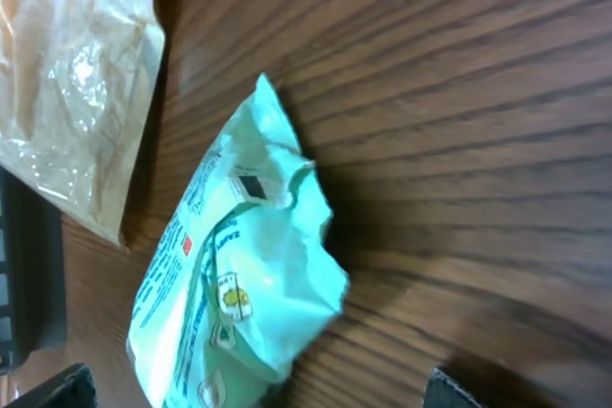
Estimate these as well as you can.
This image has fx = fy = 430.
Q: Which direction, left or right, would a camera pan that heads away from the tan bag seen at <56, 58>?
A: right
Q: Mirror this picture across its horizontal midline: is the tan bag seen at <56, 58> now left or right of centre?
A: left
